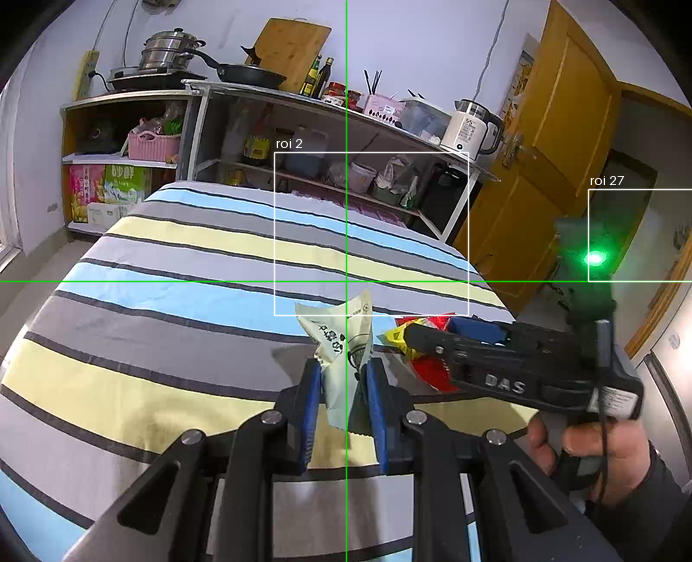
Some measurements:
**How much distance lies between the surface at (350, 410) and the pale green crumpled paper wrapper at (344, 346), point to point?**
3.1 centimeters

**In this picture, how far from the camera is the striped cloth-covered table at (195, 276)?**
21.0 centimeters

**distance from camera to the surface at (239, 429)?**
7.1 centimeters

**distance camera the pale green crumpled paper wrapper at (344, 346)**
12.9 centimeters

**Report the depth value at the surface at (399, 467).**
6.6 centimeters

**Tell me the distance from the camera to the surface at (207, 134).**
75.9 centimeters

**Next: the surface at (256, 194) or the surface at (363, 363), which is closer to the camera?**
The surface at (363, 363)

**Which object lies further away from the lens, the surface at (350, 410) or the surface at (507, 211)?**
The surface at (507, 211)

